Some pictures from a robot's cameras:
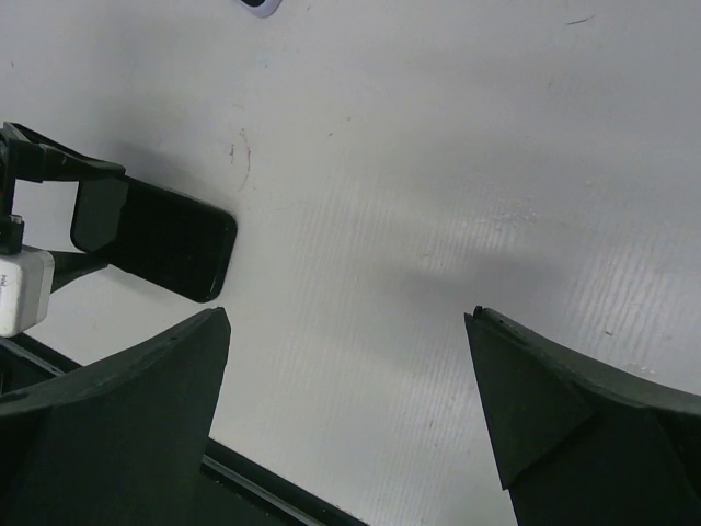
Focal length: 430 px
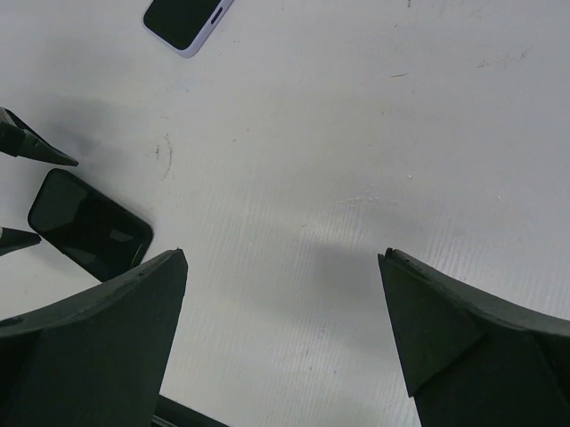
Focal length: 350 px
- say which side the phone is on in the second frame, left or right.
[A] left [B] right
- [A]
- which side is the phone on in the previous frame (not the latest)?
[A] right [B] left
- [B]
